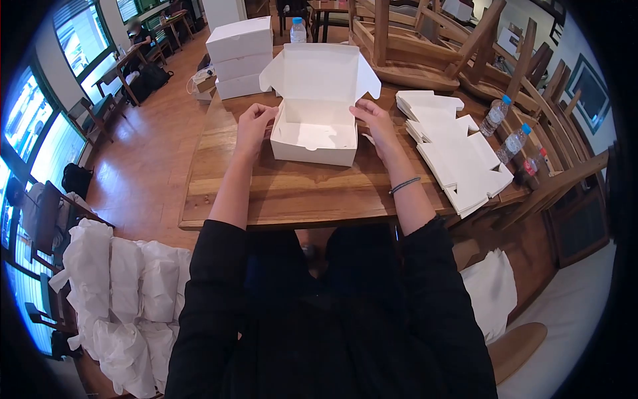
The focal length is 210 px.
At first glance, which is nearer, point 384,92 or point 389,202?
point 389,202

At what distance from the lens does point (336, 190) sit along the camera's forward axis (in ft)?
1.30

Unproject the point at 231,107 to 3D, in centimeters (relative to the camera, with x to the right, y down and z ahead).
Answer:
(-22.7, -24.6, 51.2)

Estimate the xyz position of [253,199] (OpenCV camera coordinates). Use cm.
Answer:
(-11.3, 1.1, 38.8)

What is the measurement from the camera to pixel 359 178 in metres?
0.41

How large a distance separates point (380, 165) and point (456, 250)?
49.9cm

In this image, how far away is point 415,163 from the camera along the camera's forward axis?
1.421ft

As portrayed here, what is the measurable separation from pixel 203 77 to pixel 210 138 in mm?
1379

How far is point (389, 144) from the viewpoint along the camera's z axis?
1.164 feet

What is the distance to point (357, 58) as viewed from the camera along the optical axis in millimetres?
349

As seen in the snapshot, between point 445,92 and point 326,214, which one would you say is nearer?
point 326,214

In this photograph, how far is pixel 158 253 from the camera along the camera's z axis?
1.251 feet

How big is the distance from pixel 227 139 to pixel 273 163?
0.457ft

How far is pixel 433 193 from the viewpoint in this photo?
0.39 metres

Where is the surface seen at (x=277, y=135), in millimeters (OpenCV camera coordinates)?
(-78, -136, 454)

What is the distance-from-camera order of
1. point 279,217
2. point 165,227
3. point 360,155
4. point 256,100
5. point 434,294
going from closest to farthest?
point 434,294, point 279,217, point 360,155, point 256,100, point 165,227

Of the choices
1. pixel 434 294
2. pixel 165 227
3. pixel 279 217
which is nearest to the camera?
pixel 434 294

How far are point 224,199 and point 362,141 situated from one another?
32.8 cm

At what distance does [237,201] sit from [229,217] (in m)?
0.03

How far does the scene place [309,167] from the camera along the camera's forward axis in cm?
42.0

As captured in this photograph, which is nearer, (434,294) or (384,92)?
(434,294)

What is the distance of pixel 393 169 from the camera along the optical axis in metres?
0.36

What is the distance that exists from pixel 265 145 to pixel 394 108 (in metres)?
0.38
